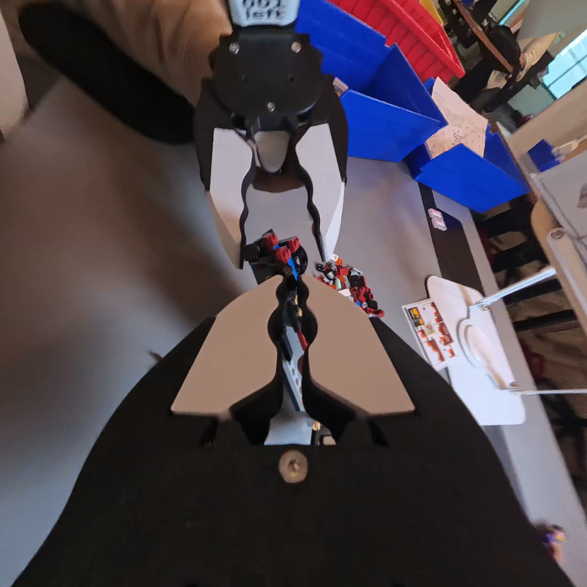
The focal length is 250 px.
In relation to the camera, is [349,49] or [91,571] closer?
[91,571]

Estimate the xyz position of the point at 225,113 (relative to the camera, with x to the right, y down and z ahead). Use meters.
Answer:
(-0.045, -0.120, 0.164)

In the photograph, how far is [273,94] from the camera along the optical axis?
6.39 inches

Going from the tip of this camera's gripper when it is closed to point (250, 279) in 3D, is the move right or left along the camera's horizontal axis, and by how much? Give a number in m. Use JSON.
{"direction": "left", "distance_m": 0.044}

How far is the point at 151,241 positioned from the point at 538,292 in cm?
219.4

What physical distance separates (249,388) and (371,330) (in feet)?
0.155

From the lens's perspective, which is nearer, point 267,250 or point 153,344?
point 267,250

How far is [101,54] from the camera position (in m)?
0.248

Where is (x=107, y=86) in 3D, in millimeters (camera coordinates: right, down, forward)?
(-183, -204, 242)

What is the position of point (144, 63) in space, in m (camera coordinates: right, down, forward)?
(-0.154, -0.237, 0.253)

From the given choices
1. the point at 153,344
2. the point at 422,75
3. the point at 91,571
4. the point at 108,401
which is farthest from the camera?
the point at 422,75

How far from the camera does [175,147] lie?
0.274m

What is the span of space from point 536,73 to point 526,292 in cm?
288.1

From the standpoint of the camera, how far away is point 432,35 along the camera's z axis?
0.723 metres

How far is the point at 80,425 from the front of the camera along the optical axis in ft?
0.521

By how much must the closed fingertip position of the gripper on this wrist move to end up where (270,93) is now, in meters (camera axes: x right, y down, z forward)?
(-0.015, -0.124, 0.018)

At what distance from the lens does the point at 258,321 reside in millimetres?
94

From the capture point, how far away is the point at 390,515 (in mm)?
43

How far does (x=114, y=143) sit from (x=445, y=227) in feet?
1.840

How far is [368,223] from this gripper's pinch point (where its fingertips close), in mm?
298

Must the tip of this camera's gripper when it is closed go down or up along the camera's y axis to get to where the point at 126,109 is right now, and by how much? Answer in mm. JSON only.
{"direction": "up", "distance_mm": 177}

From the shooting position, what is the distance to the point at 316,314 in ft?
0.319

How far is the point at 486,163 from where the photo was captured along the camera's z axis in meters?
0.493

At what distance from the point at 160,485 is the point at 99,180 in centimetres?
26.8

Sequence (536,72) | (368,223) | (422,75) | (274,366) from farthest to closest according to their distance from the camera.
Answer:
(536,72) > (422,75) > (368,223) > (274,366)

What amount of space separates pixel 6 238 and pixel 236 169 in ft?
0.566

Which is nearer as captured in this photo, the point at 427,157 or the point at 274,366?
the point at 274,366
